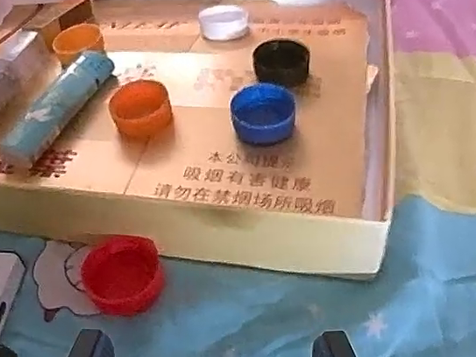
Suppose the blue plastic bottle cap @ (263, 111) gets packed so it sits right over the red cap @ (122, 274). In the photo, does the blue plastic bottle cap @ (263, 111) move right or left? left
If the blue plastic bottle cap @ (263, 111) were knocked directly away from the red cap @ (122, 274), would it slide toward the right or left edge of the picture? right
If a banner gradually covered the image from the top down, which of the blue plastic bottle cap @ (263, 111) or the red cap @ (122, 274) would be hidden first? the blue plastic bottle cap
